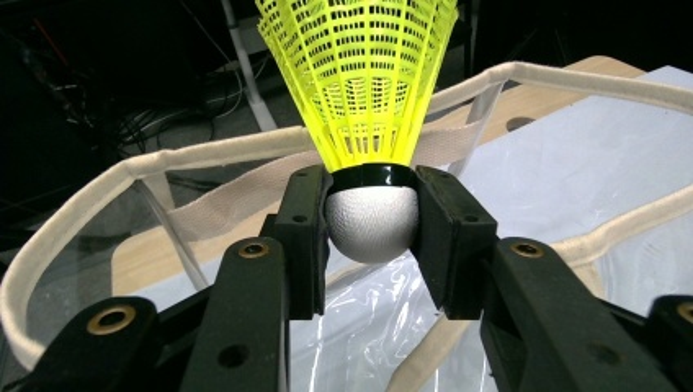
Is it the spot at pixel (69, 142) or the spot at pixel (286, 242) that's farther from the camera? Of the spot at pixel (69, 142) and the spot at pixel (286, 242), the more remote from the camera is the spot at pixel (69, 142).
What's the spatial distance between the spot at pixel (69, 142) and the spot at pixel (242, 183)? From the spot at pixel (69, 142) to the spot at pixel (242, 183) it is 55.8 inches.
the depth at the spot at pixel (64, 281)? The estimated depth of the spot at pixel (64, 281) from the camera is 46.2 inches.
